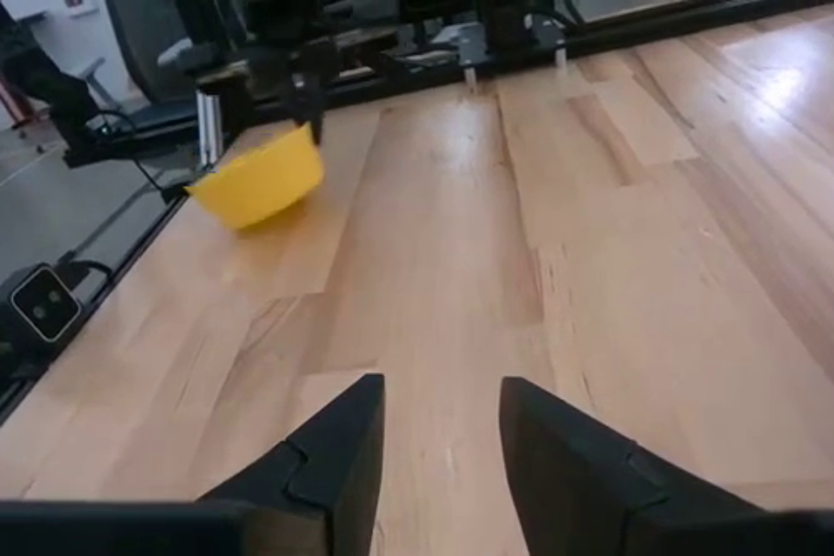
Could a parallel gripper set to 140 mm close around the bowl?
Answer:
Yes.
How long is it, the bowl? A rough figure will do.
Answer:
110 mm.
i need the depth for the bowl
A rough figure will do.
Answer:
455 mm.
